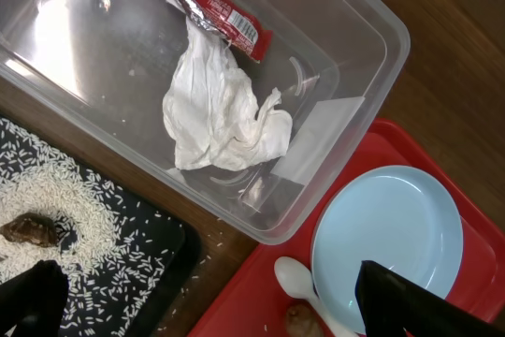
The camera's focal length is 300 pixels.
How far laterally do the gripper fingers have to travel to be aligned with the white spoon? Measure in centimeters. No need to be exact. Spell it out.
nine centimetres to the right

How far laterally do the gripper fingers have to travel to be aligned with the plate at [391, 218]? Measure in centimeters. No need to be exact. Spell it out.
twenty centimetres to the right

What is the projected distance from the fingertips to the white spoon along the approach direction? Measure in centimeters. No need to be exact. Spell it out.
seventeen centimetres

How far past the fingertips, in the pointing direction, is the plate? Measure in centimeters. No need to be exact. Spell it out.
twenty-one centimetres

